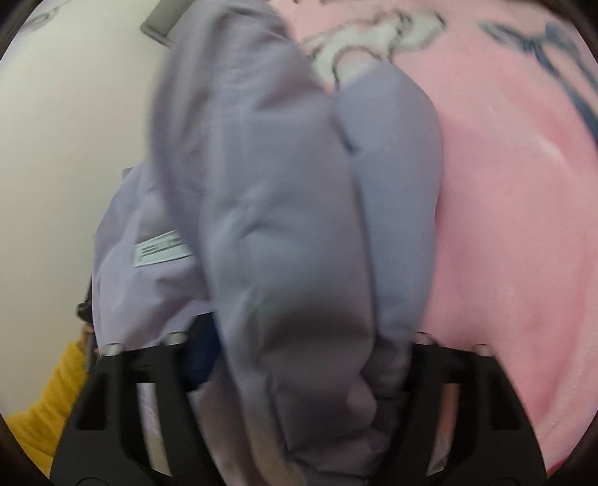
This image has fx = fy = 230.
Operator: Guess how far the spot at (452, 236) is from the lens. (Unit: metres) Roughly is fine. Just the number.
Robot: 0.09
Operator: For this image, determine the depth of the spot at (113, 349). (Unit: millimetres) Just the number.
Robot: 59
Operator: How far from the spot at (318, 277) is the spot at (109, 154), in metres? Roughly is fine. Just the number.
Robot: 1.18
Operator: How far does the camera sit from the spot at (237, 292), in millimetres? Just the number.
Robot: 68
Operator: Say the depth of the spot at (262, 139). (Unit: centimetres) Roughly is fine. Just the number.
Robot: 7
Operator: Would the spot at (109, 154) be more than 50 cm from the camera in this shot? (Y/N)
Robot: Y.
